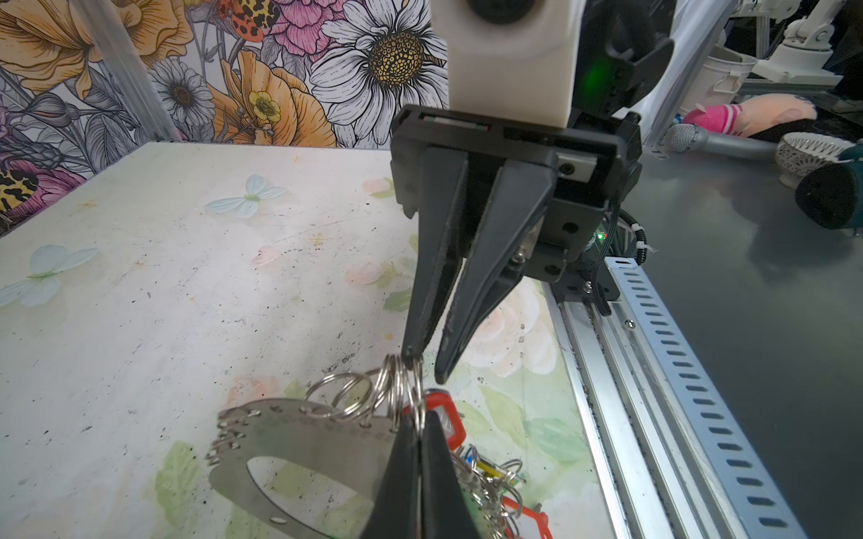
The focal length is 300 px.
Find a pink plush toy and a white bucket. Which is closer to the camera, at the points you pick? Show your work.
Pink plush toy: pixel (765, 111), depth ~ 53.8 cm
White bucket: pixel (714, 88), depth ~ 62.5 cm
Depths: 53.8 < 62.5
Closer: pink plush toy
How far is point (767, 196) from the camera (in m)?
0.480
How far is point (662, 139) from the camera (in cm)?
59.4
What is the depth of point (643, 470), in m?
0.232
